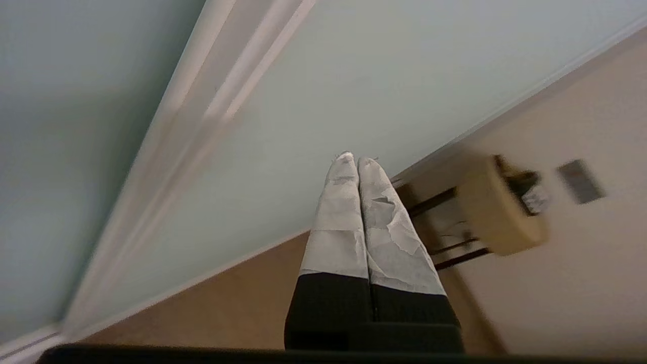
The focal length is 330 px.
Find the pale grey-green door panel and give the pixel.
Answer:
(354, 76)

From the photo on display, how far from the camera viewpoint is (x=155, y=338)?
88.6cm
